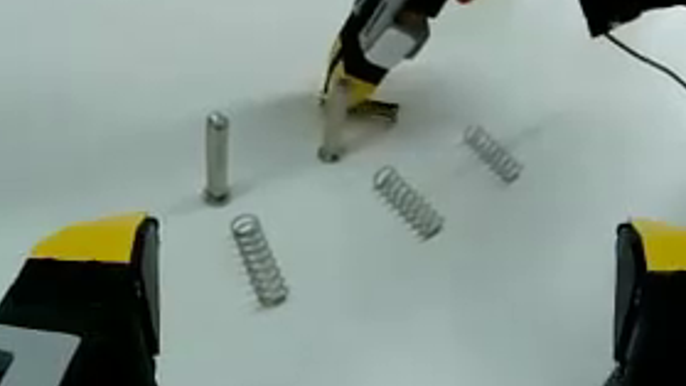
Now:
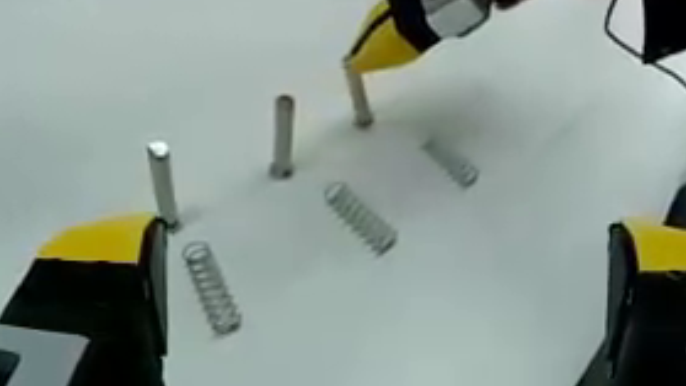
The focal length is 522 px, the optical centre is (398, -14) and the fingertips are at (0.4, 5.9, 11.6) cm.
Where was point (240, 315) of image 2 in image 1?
[286, 289]
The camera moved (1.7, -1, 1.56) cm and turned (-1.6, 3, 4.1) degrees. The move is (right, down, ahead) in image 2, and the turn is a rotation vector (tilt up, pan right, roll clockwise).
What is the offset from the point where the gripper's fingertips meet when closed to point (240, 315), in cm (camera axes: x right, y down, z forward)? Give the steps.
Same point in image 1: (286, 289)
Lens distortion: too large to triangulate
Estimated depth ~ 21.2 cm
Right of the camera ~ -7.8 cm
Down from the camera ~ 16.3 cm
From the fingertips = (right, down, depth) - fingertips = (-7.8, 16.3, 21.2) - (0.4, 5.9, 11.6) = (-8.2, 10.4, 9.6) cm
Between the fingers? no
